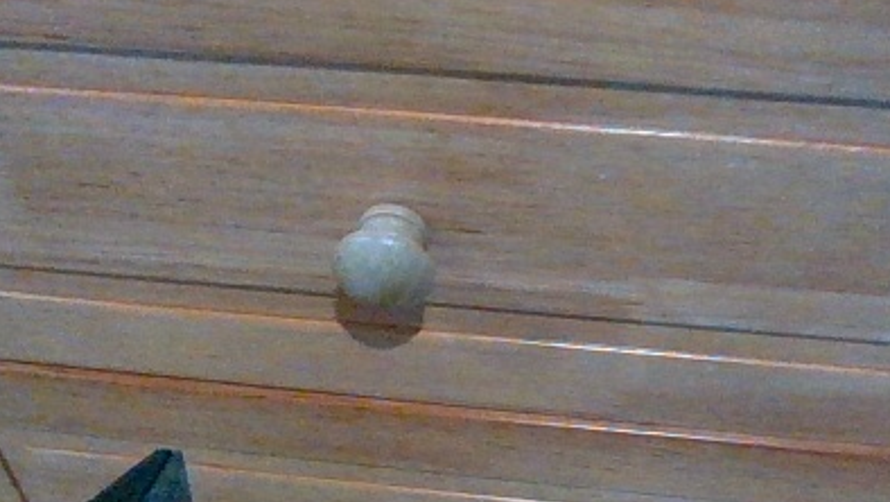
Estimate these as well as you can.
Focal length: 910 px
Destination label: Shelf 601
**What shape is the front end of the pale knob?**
Rounded, like a ball

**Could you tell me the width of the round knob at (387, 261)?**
0.9 in

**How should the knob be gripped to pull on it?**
Grip it around its sides and pull straight out

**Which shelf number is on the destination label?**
Shelf 601

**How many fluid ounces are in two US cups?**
Two US cups contain 16 US fluid ounces.

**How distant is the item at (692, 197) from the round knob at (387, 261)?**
2.9 in

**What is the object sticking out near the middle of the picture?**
It is a pale knob attached to a wooden front.

